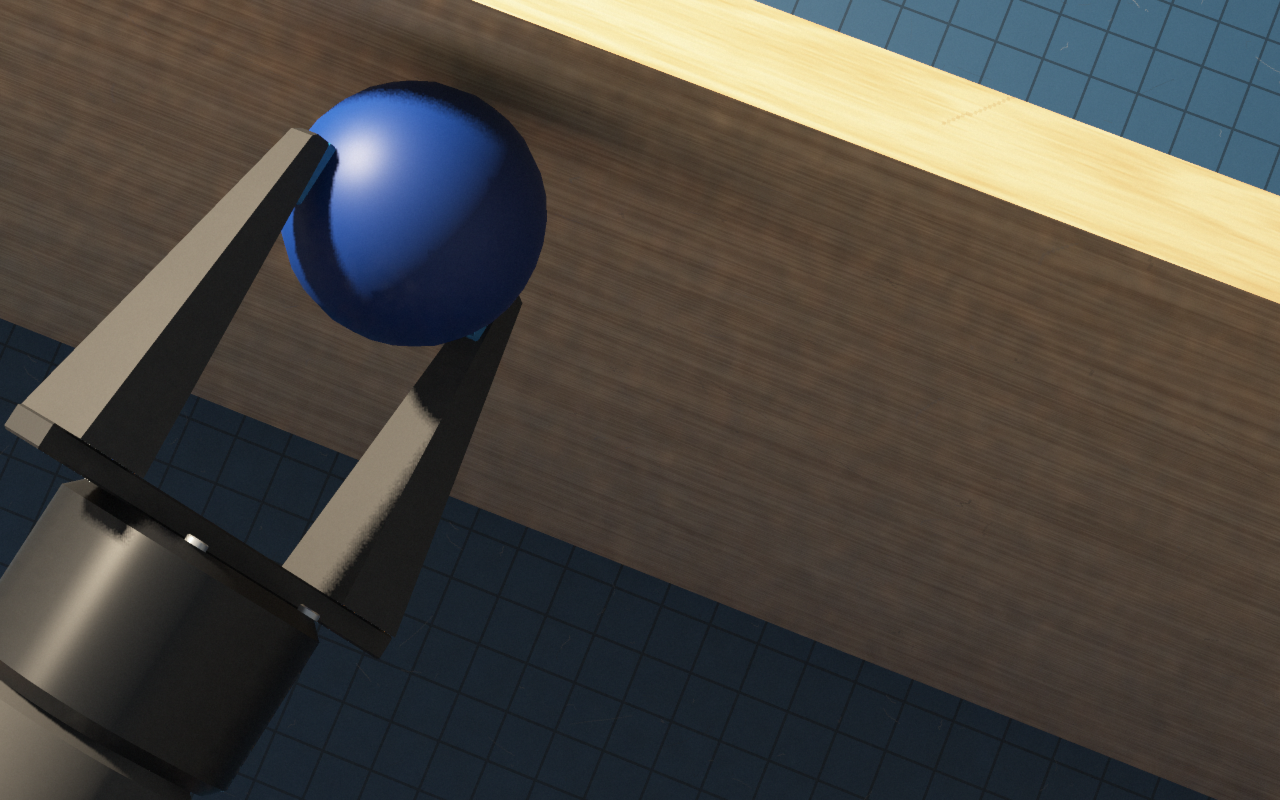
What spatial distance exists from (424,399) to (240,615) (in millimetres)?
75

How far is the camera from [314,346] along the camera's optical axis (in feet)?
3.519

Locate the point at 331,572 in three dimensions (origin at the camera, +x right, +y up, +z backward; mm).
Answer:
(-67, -37, -604)

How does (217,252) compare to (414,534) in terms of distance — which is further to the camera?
(414,534)

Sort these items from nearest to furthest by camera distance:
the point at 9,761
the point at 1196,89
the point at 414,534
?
the point at 9,761, the point at 414,534, the point at 1196,89

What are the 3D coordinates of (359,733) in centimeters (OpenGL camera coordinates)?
(-13.6, -16.2, -135.3)

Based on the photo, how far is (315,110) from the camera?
692 millimetres

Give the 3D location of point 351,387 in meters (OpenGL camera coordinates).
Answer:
(-0.118, 0.005, -1.141)

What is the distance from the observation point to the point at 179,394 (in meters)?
0.558

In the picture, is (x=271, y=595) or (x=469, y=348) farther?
(x=469, y=348)

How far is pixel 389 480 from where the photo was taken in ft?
1.992

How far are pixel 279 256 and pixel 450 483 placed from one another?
1.038 feet

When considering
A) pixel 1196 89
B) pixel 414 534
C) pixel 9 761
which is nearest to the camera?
pixel 9 761

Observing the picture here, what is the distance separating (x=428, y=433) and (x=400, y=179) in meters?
0.065

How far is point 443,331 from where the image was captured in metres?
0.585

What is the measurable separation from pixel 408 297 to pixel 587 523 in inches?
27.39

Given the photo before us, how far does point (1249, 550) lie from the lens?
0.758m

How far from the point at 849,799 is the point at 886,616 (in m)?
0.196

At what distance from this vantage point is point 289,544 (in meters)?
1.372

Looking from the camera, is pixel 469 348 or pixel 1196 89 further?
pixel 1196 89

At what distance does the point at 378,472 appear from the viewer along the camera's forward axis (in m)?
0.611

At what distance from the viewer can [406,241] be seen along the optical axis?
56.9 centimetres

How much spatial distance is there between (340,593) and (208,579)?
49 mm
